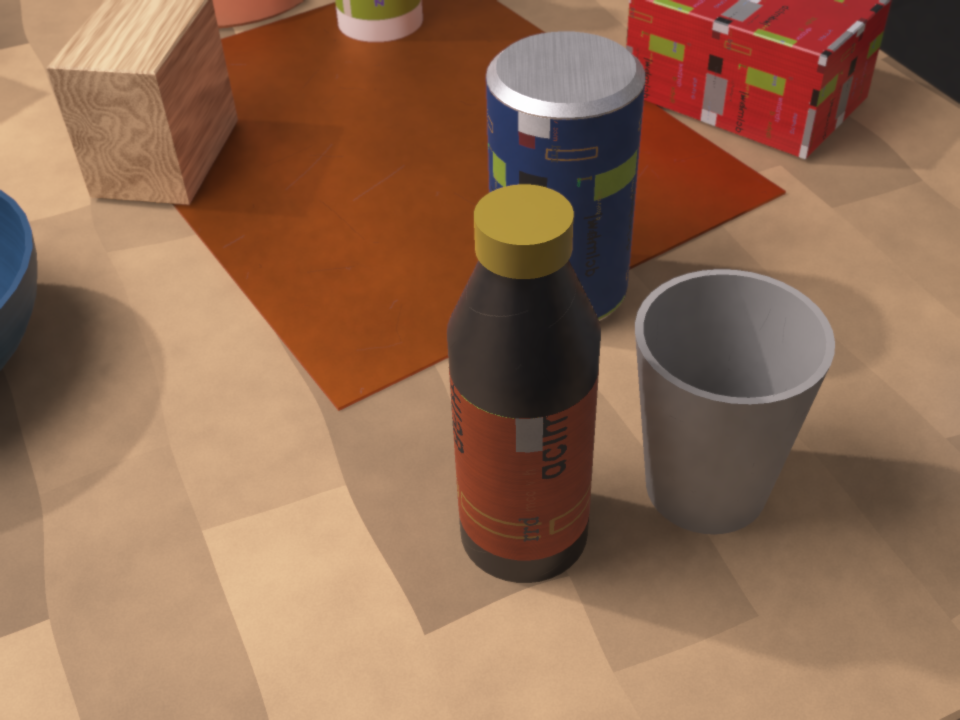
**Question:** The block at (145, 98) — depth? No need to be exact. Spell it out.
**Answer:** Five hundred fifty-five millimetres

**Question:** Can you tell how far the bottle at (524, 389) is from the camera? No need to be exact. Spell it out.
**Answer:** Three hundred forty-nine millimetres

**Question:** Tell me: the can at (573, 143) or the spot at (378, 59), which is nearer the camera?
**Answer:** The can at (573, 143)

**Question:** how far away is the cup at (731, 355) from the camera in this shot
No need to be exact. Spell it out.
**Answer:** Four hundred thirty-eight millimetres

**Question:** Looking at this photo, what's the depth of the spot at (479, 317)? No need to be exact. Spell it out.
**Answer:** Three hundred forty-five millimetres

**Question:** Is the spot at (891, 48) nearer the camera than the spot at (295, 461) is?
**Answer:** Nope

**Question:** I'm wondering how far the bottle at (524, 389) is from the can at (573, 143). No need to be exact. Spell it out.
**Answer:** One hundred thirty-eight millimetres

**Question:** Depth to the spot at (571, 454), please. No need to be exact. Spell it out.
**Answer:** Three hundred seventy-nine millimetres

